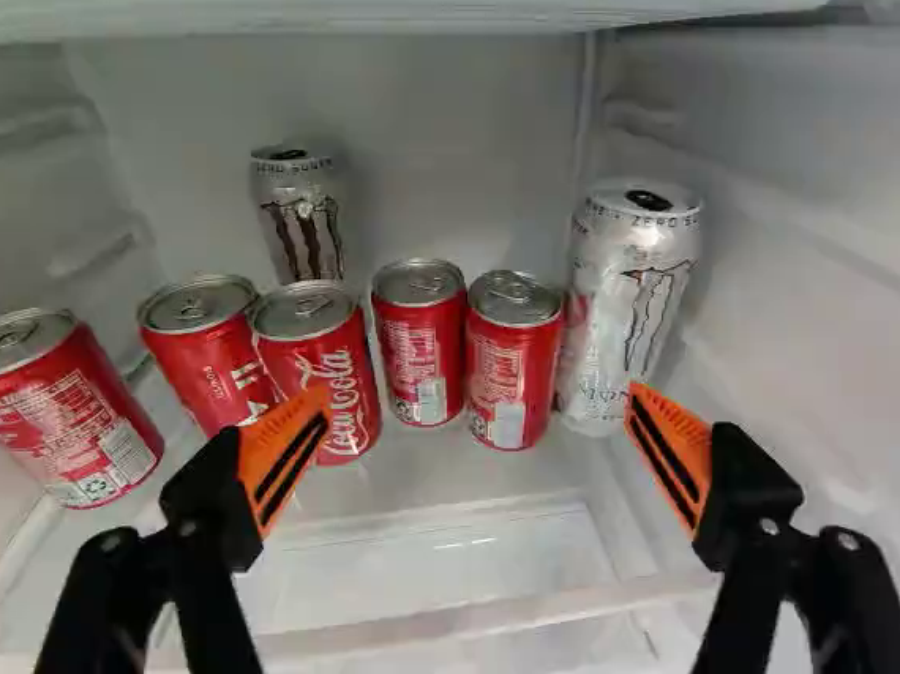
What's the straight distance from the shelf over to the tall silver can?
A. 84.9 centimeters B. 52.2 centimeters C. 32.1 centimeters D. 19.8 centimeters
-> C. 32.1 centimeters
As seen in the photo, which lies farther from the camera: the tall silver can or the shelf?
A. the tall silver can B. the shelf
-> B. the shelf
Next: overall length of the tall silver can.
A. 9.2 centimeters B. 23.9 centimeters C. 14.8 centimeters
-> C. 14.8 centimeters
